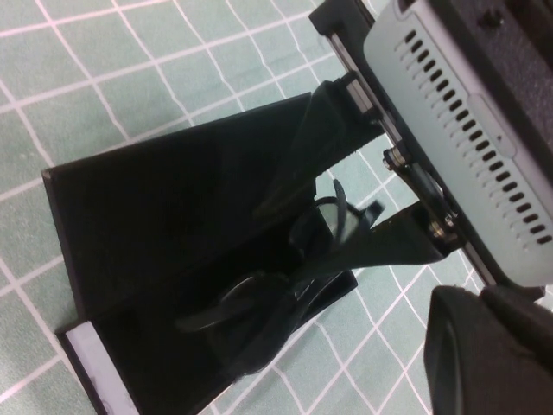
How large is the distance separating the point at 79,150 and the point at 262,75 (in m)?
0.156

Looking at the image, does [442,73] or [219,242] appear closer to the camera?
[442,73]

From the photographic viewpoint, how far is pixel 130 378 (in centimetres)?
23.5

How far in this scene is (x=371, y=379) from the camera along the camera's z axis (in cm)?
33.6

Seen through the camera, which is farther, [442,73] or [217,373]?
[217,373]

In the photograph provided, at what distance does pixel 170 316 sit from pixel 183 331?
10 millimetres

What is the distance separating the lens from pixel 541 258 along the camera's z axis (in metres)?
0.140

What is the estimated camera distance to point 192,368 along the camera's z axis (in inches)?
10.03

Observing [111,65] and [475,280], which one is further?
[475,280]

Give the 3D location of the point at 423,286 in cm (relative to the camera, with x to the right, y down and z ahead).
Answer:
(11.5, 5.5, 39.8)

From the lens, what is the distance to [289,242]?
0.305 meters

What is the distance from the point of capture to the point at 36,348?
234mm

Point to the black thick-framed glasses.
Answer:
(285, 284)

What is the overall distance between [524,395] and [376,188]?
34.2 cm

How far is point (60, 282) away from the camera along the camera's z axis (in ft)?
0.813

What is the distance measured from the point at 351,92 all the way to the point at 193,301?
130mm

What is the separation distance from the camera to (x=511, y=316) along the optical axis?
3.78 inches

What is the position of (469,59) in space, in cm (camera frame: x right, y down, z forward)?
(5.1, -4.0, 13.6)
